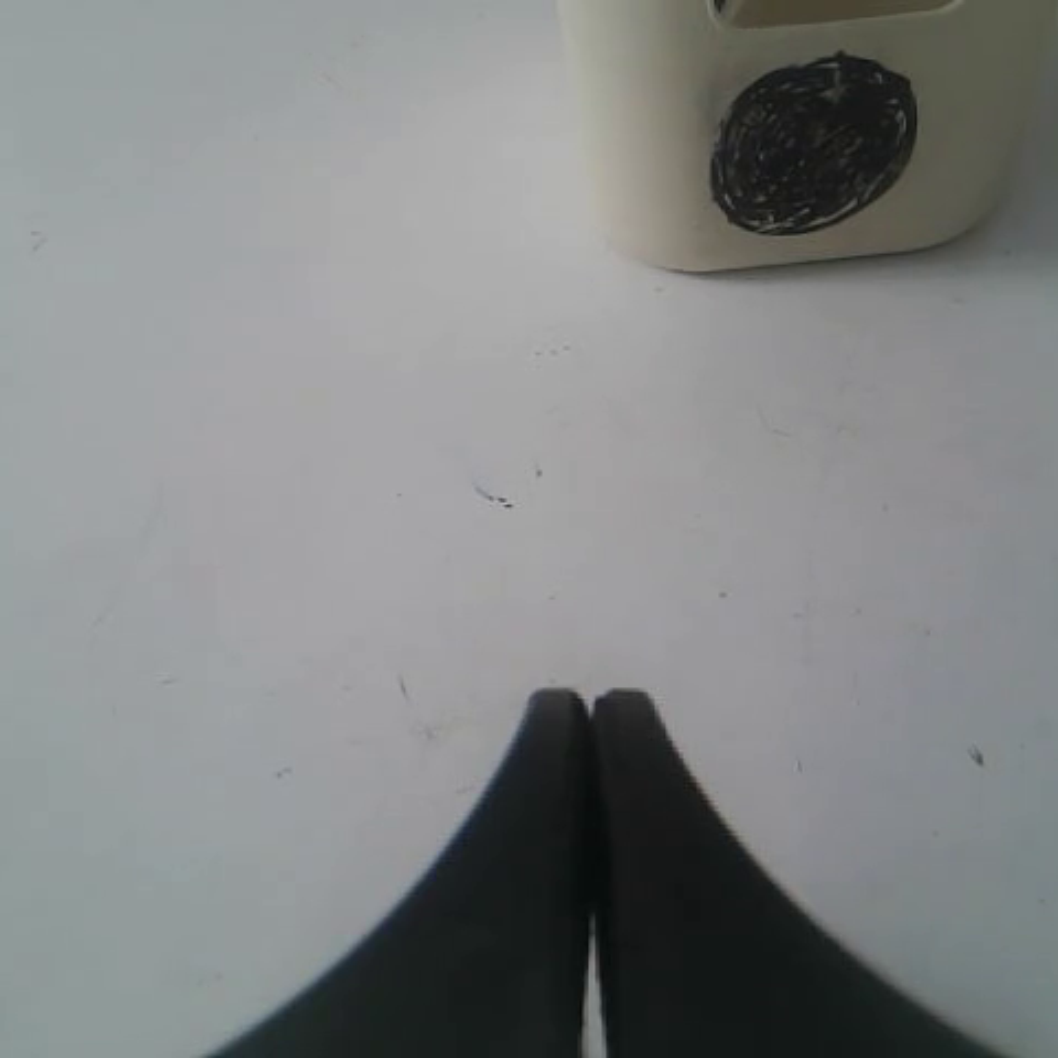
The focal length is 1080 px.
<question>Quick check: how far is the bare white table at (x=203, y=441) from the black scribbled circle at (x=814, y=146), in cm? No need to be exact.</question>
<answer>My estimate is 22 centimetres.</answer>
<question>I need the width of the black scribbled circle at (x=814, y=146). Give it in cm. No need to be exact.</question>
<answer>It measures about 6 centimetres.</answer>
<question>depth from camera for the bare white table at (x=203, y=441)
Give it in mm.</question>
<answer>Looks like 350 millimetres.</answer>
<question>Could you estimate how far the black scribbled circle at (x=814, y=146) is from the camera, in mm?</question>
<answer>Around 352 millimetres.</answer>
